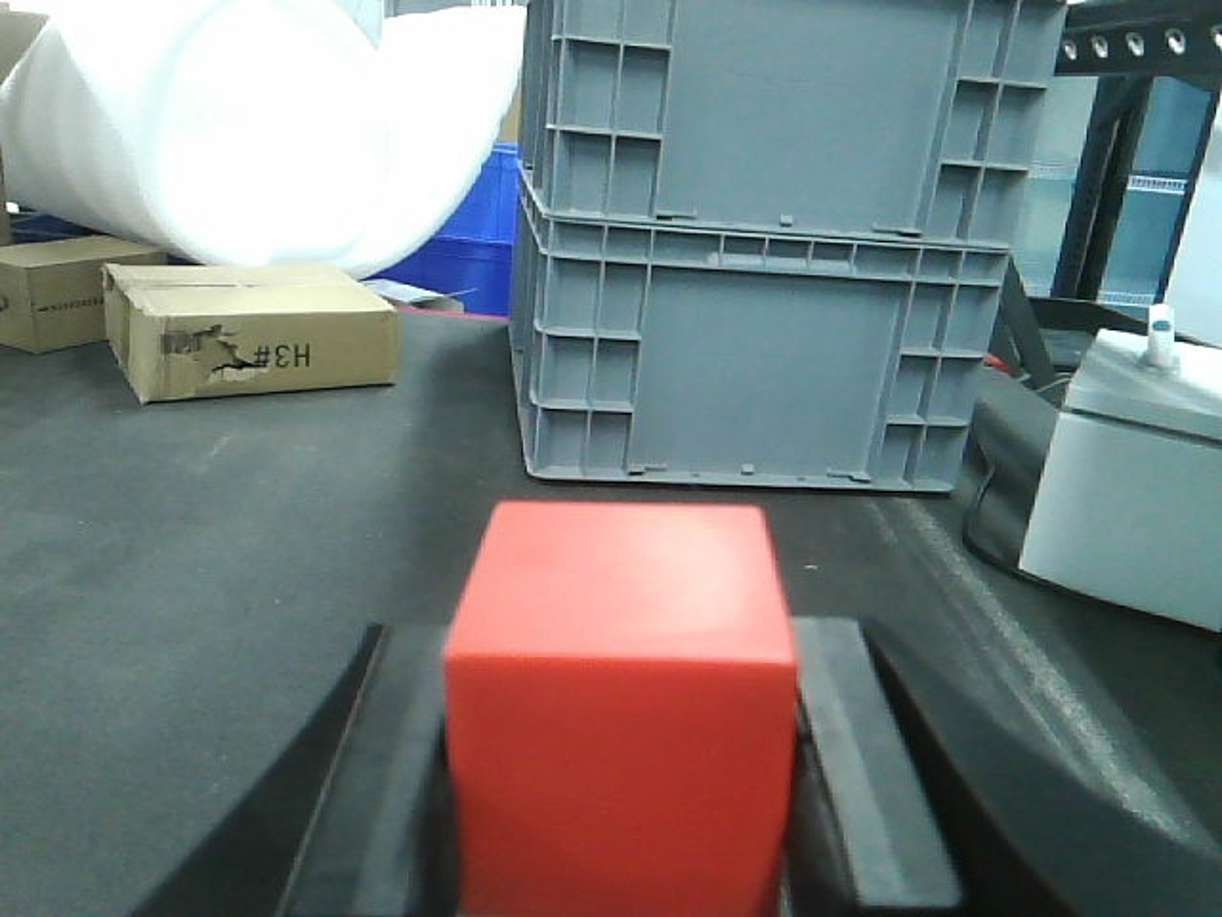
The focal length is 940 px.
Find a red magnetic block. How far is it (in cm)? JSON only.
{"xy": [621, 669], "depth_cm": 8.4}
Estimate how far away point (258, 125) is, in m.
1.110
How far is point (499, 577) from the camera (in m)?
0.096
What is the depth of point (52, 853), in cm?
39.7
